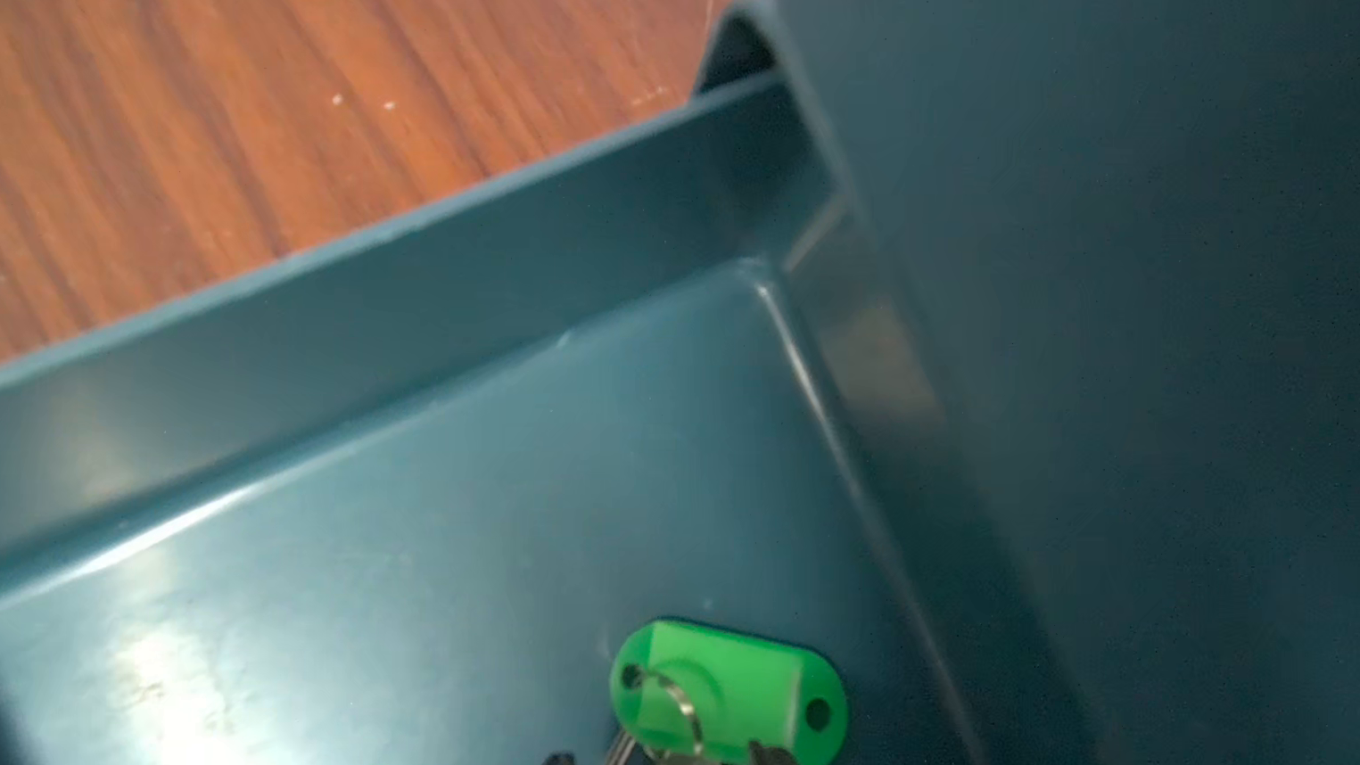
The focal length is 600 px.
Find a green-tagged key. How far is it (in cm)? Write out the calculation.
Location: (712, 691)
Opposite edges: (612, 672), (846, 725)
Apparent size = √((846 - 612)² + (725 - 672)²) = 240 px
Physical size ≈ 5.1 cm
Depth = focal length × physical size / apparent size = 600 × 5.1 / 240 = 12.8 cm
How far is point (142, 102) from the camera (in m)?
0.126
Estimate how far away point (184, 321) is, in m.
0.066
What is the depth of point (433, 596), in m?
0.122
